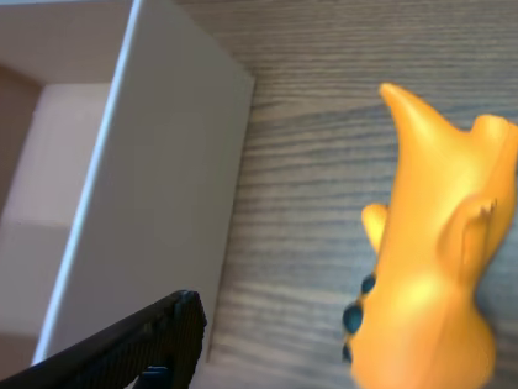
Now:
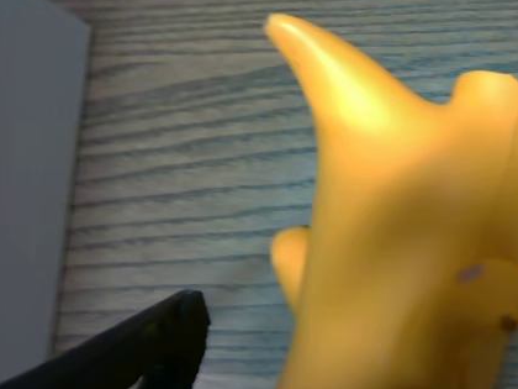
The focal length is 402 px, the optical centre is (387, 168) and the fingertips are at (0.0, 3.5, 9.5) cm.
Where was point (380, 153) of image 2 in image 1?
[432, 152]
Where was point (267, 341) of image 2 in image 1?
[353, 273]
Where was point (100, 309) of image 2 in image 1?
[252, 249]
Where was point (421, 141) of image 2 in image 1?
[453, 147]
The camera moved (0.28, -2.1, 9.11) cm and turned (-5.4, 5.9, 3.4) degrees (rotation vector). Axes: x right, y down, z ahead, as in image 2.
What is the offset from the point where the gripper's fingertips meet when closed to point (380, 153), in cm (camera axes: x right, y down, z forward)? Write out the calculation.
Match in image 1: (432, 152)
Lens distortion: small
With the camera's turn undone = (432, 152) rotated by (5.4, -5.9, -3.4) degrees = (388, 113)
Shift in y = 113 − 153 = -40 px
Pixels from centre = 113 − 168 = -55 px
Depth = (focal length × move down − pixels from centre × move ahead) ÷ shift = (402 × (-2.1) − (-55) × 9.11) ÷ (-40) = (-844.2 − (-501.05)) ÷ (-40) = -343.15 ÷ (-40) = 8.6 cm
Right of the camera = (x − centre x) × depth ÷ focal length = (380 − 387) × 8.6 ÷ 402 = -0.1 cm
Down from the camera = (y − centre y) × depth ÷ focal length = (153 − 168) × 8.6 ÷ 402 = -0.3 cm
From the fingertips = (right, down, depth) − fingertips = (-0.1, -0.3, 8.6) − (0.0, 3.5, 9.5) = (-0.1, -3.8, -0.9) cm
Would closing now pinch that exact spot? no
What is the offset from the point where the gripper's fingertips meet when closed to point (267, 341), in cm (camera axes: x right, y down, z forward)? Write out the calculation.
Match in image 1: (353, 273)
Lens distortion: small
With the camera's turn undone = (353, 273) rotated by (5.4, -5.9, -3.4) degrees = (317, 238)
Shift in y = 238 − 341 = -103 px
Pixels from centre = 238 − 168 = 70 px
Depth = (focal length × move down − pixels from centre × move ahead) ÷ shift = (402 × (-2.1) − 70 × 9.11) ÷ (-103) = (-844.2 − 637.7) ÷ (-103) = -1481.9 ÷ (-103) = 14.4 cm
Right of the camera = (x − centre x) × depth ÷ focal length = (267 − 387) × 14.4 ÷ 402 = -4.3 cm
Down from the camera = (y − centre y) × depth ÷ focal length = (341 − 168) × 14.4 ÷ 402 = 6.2 cm
From the fingertips = (right, down, depth) − fingertips = (-4.3, 6.2, 14.4) − (0.0, 3.5, 9.5) = (-4.3, 2.7, 4.9) cm
Would closing now pinch that exact spot? no
